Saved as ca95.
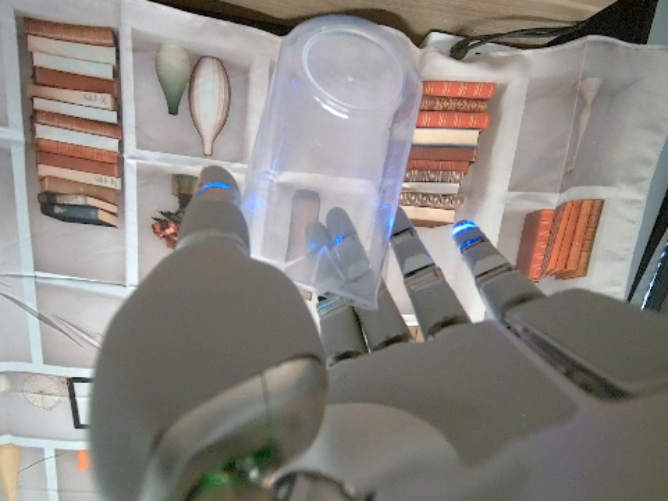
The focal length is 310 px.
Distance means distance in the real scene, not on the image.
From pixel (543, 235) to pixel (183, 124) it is 0.562 m.
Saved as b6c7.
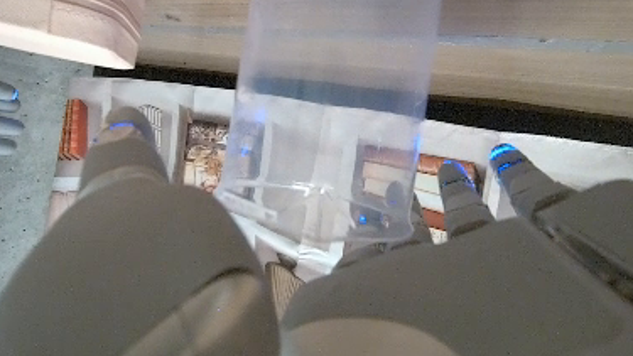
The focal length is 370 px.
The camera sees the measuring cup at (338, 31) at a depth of 0.119 m.
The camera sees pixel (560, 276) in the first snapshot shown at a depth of 0.575 m.
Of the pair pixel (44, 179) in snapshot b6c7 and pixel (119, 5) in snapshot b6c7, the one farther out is pixel (44, 179) in snapshot b6c7.
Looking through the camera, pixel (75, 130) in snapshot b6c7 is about 0.696 m away.
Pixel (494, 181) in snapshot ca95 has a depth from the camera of 0.508 m.
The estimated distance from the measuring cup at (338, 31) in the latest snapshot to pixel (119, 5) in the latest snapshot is 0.136 m.
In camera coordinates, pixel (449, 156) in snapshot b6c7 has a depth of 0.427 m.
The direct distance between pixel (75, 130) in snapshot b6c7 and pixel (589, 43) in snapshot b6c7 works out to 0.785 m.
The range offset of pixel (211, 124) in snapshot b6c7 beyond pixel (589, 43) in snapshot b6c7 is 0.390 m.
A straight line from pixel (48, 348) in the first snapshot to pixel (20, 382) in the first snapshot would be 0.083 m long.
